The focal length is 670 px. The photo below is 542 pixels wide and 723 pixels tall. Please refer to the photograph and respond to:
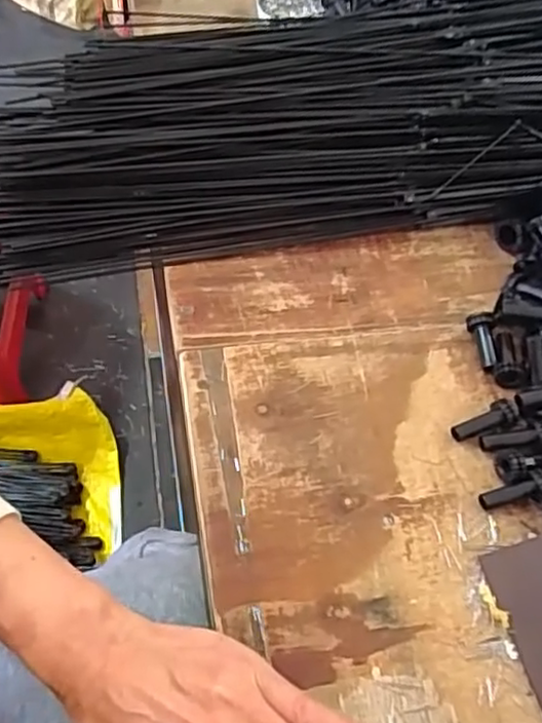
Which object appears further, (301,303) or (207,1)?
(207,1)

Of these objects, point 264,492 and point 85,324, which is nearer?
point 264,492

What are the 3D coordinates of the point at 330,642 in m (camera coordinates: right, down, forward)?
(0.026, 0.141, 0.356)

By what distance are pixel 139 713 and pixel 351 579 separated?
5.04 inches

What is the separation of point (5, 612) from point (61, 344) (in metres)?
0.99

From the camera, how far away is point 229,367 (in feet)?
1.44

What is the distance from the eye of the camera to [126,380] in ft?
4.08

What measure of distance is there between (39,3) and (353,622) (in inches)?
75.80

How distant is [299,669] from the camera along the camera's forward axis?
1.141 ft

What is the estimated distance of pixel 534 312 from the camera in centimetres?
45.2

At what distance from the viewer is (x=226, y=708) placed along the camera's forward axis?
0.31 m

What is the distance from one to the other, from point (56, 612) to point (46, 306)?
107.2cm

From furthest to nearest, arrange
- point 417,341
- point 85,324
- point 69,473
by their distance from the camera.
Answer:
point 85,324, point 69,473, point 417,341

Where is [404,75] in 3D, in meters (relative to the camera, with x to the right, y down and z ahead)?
(0.096, -0.216, 0.513)

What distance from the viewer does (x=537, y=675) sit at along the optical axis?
359 mm

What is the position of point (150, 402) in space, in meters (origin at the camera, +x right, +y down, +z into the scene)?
(-0.231, 0.073, 1.232)

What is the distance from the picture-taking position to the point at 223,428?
414 mm

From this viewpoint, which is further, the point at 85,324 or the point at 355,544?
the point at 85,324

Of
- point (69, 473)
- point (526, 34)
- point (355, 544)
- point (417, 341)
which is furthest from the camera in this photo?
point (69, 473)

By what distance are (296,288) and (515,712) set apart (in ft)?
0.89

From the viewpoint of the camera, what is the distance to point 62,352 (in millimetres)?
1267

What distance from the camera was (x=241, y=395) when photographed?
0.43m

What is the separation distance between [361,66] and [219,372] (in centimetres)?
26.5
